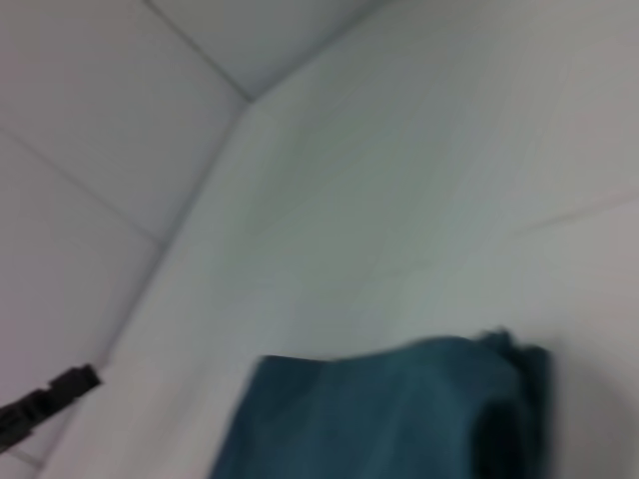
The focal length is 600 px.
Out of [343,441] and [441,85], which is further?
[441,85]

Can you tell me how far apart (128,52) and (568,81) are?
0.834 meters

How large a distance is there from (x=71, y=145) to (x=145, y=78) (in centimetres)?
20.1

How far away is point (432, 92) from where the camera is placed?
0.622 m

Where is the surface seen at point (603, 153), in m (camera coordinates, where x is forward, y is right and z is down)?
(0.392, 0.178, -0.057)

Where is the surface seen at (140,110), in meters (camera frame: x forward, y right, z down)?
(1.063, -0.324, -0.230)

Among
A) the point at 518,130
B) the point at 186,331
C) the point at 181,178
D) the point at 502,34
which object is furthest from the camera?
the point at 181,178

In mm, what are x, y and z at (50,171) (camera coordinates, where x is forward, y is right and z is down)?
(930, -419, -108)

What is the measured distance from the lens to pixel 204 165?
3.690ft

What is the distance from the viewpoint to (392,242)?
0.506m

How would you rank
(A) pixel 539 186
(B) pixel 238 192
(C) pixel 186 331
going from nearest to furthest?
1. (A) pixel 539 186
2. (C) pixel 186 331
3. (B) pixel 238 192

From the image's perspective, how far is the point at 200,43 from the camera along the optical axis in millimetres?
1141

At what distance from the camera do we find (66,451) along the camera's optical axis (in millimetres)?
765

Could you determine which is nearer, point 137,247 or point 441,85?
point 441,85

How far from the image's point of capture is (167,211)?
3.464 ft

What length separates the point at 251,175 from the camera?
892 millimetres

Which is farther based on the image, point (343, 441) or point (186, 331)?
point (186, 331)

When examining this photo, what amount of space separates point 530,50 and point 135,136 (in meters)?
0.721

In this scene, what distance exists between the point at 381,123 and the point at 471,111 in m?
0.144

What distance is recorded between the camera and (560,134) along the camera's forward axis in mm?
433

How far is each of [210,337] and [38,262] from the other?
37.9cm

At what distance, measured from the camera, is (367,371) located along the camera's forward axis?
0.423m

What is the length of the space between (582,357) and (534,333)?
0.034 meters
